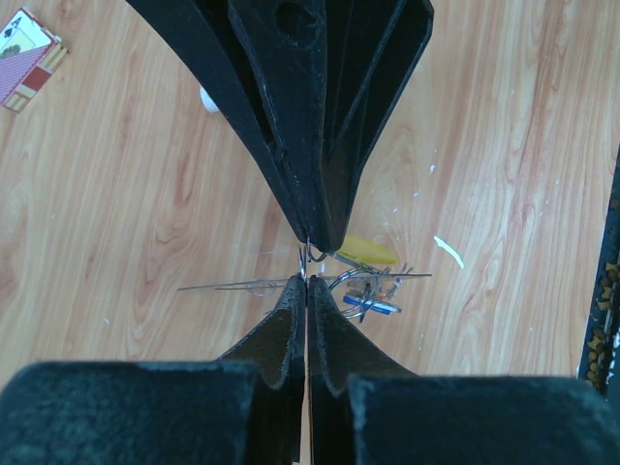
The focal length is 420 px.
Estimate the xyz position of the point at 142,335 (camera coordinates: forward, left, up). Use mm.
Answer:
(395, 158, -98)

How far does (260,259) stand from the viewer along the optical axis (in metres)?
0.379

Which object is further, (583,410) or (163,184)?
(163,184)

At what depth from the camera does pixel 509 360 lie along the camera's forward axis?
32.6 cm

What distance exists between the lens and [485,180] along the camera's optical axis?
1.132 ft

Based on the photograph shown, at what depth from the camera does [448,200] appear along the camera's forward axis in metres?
0.350

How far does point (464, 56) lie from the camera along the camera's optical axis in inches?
14.17

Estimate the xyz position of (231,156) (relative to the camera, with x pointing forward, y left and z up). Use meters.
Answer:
(0.396, 0.075, 0.072)

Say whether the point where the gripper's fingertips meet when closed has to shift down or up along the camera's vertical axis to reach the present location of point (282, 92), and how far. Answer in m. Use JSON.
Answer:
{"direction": "up", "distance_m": 0.050}

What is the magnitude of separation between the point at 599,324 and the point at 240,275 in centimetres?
29.5

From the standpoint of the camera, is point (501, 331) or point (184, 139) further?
point (184, 139)

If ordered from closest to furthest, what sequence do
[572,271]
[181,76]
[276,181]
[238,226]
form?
[276,181] → [572,271] → [238,226] → [181,76]

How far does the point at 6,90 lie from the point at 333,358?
512mm

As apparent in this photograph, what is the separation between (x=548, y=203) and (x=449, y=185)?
0.258 ft

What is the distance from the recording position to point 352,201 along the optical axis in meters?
0.140

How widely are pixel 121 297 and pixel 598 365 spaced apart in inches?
16.35

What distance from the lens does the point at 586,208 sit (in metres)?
0.327

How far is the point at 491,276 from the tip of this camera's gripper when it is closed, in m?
0.238

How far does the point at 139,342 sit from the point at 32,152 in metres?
0.238

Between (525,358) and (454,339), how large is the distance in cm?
5.4

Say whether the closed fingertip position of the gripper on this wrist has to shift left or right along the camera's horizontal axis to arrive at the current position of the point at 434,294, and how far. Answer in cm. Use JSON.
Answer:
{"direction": "right", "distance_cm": 10.3}

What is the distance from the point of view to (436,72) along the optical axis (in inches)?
14.32

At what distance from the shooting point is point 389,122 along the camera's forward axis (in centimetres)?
36.8

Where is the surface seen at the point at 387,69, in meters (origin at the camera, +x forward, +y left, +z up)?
(0.126, -0.023, 0.049)

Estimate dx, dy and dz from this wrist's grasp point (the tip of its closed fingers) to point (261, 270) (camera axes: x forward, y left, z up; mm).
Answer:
(228, 43, -16)

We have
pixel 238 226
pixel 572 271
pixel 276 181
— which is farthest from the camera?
pixel 238 226

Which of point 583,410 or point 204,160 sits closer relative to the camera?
point 583,410
